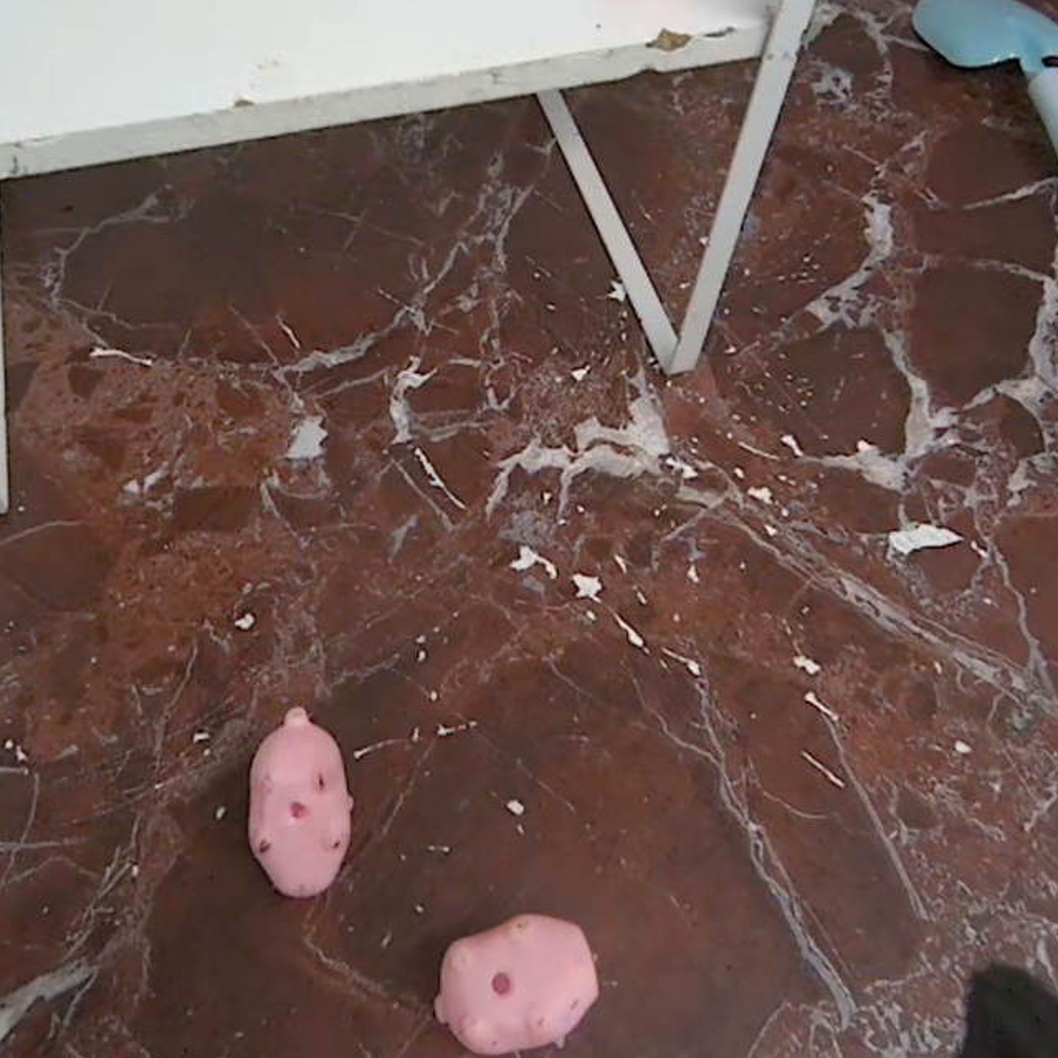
Query: Wiping the photo from its left edge toward its right edge, which gets reached sooner, the pink toy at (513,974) or the pink pig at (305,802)?
Result: the pink pig
Query: To make the pink pig's bounding box enclose the pink toy as well, do you extend it on the right or left side?
Result: right
